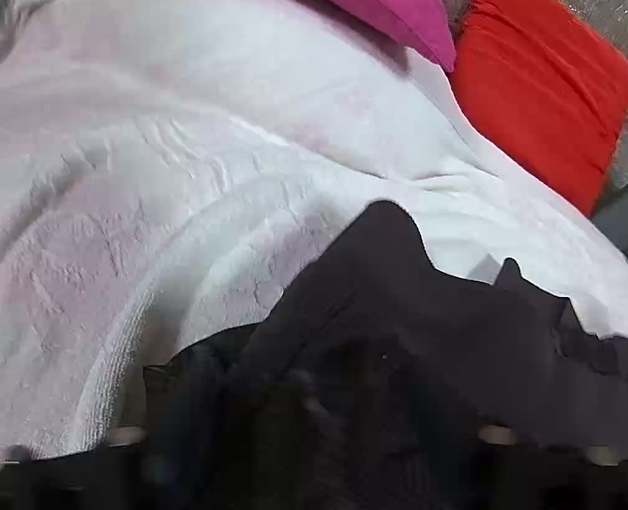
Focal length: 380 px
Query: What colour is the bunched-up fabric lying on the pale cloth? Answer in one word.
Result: Black
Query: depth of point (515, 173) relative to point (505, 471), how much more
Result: I'd say 15.2in.
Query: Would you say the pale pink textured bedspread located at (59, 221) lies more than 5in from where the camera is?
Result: Yes
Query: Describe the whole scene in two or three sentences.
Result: A rumpled, pale white and pinkish cloth is spread across most of the view, with a piece of dark fabric bunched up on it. A magenta cushion and a red cushion-like item lie along the top edge. Blurry dark parts, probably the gripper's, run along the bottom.
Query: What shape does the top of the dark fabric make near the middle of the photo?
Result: A rounded peak
